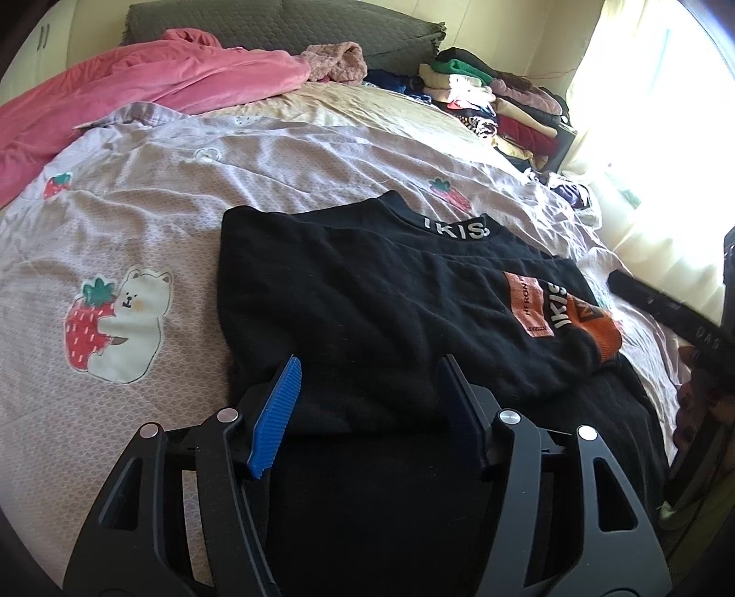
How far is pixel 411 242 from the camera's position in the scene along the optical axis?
238 millimetres

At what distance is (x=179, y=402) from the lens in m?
0.11

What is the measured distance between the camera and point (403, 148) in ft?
1.42

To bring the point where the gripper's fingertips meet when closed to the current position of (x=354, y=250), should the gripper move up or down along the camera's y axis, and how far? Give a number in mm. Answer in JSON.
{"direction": "up", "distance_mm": 63}

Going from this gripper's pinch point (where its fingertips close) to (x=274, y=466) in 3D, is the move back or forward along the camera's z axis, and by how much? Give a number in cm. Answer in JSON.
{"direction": "back", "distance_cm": 3.1}

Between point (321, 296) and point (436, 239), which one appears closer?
point (321, 296)

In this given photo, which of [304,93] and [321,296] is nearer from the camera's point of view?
[321,296]

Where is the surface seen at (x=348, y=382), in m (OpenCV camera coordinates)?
(-0.008, 0.041, 0.125)

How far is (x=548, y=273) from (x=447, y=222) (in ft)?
0.43

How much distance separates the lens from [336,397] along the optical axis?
0.12 metres

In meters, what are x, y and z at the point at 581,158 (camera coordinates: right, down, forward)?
(1.360, -0.846, 1.253)

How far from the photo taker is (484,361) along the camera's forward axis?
0.15 m

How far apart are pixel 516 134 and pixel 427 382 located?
178.2 centimetres

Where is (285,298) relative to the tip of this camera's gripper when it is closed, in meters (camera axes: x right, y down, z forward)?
(-0.041, -0.032, 0.009)

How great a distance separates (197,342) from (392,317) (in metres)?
0.11

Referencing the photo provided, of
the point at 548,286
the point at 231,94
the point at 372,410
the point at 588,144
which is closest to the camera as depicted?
the point at 372,410

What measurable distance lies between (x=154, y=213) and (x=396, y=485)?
26.3 cm

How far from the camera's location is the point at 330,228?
0.643 ft

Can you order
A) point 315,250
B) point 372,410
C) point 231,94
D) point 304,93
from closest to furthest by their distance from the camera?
1. point 372,410
2. point 315,250
3. point 231,94
4. point 304,93

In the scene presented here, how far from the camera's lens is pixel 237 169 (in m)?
0.25

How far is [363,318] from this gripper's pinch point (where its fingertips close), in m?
0.03

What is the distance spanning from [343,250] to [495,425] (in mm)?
141

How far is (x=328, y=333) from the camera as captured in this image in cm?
13.4

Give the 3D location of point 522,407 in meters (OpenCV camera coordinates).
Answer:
(0.100, 0.074, 0.152)

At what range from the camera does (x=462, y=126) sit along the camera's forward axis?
39.23 inches

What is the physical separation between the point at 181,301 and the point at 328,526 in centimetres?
14.8
